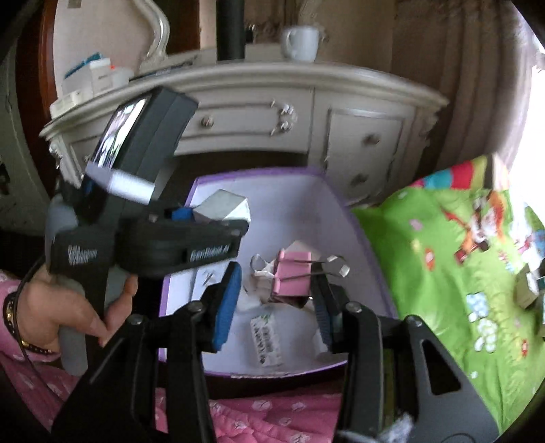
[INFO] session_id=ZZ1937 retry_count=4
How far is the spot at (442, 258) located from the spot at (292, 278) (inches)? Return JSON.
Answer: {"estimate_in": 9.7}
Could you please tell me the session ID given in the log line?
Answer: ZZ1937
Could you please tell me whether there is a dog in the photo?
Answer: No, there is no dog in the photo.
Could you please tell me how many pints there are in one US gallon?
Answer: There are eight US pints in one US gallon.
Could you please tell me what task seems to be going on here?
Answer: Handling small items in a bin
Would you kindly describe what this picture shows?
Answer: A hand holds a black gripper device over a pale open bin with a few small items in it, beside a colourful patterned fabric and in front of a white cabinet with drawers.
